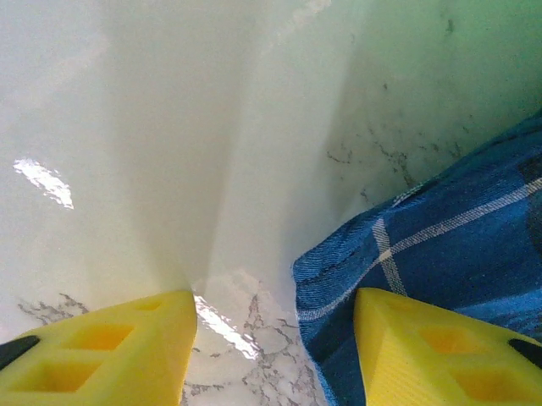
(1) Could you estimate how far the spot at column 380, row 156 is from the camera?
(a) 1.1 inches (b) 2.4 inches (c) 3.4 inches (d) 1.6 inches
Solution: (c) 3.4 inches
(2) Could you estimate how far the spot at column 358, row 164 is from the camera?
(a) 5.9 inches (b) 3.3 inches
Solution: (b) 3.3 inches
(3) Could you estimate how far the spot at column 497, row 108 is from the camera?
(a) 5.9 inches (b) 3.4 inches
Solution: (b) 3.4 inches
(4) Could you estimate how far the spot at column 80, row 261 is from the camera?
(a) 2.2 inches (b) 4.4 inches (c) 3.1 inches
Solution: (c) 3.1 inches
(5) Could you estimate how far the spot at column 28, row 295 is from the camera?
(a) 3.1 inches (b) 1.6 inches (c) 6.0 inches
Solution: (a) 3.1 inches
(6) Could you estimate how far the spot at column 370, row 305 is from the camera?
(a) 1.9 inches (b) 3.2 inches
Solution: (b) 3.2 inches
